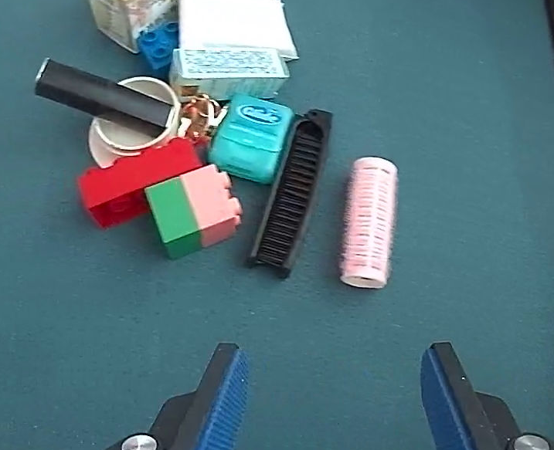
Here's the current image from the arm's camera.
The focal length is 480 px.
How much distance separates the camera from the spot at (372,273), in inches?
around 9.3 in
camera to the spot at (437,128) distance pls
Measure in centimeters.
around 29.7 cm
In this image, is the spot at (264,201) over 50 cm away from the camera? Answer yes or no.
no
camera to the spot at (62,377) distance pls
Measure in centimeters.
around 22.4 cm
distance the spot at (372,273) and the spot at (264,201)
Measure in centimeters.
around 7.4 cm
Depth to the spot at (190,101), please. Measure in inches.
around 10.4 in
